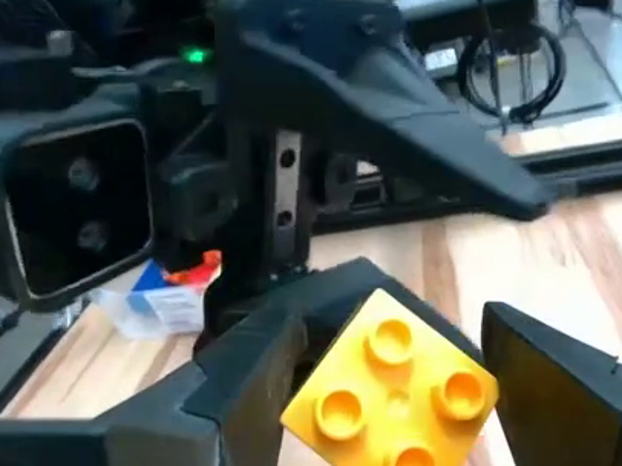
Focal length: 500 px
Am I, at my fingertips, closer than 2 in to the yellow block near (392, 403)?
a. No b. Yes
b
